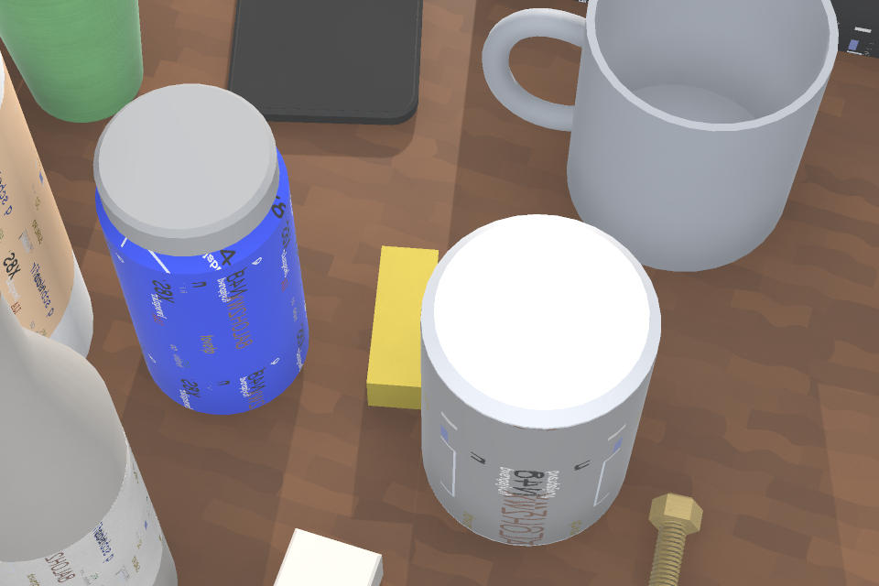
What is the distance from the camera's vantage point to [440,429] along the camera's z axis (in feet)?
1.841

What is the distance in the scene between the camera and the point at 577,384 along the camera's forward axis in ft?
1.713

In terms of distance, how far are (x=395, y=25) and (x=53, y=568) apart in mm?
297

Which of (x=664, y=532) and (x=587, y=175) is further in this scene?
(x=587, y=175)

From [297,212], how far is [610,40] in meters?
0.137

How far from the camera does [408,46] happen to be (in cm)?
70.5

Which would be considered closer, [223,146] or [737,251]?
[223,146]

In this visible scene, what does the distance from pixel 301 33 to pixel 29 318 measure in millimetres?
185

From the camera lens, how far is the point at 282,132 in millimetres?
695

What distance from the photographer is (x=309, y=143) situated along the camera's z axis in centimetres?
69.3

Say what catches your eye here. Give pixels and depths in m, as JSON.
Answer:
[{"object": "mug", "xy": [692, 74], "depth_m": 0.695}, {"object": "can", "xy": [534, 375], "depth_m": 0.523}]

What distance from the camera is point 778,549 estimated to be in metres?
0.614

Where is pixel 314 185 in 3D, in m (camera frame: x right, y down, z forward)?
(-0.049, -0.042, 0.684)

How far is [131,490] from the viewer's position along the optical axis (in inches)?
20.19

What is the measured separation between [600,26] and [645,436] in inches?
5.89

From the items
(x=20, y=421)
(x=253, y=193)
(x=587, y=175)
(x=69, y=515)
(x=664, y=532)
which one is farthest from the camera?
(x=587, y=175)

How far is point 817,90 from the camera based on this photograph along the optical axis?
589 mm

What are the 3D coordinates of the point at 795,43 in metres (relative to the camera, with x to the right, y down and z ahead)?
(0.130, -0.091, 0.639)
